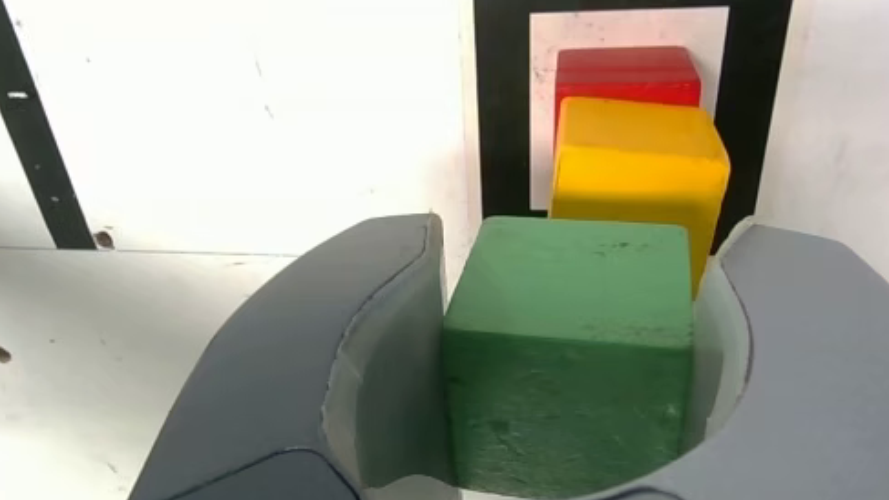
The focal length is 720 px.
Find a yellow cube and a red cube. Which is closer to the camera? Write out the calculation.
Yellow cube: at (636, 163), depth ≈ 16.5 cm
Red cube: at (656, 75), depth ≈ 20.3 cm
Depths: 16.5 < 20.3
Closer to the camera: yellow cube
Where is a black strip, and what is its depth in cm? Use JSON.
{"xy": [48, 181], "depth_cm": 29.3}
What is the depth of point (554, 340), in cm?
11.0
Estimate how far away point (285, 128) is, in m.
0.264
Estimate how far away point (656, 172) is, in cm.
16.5
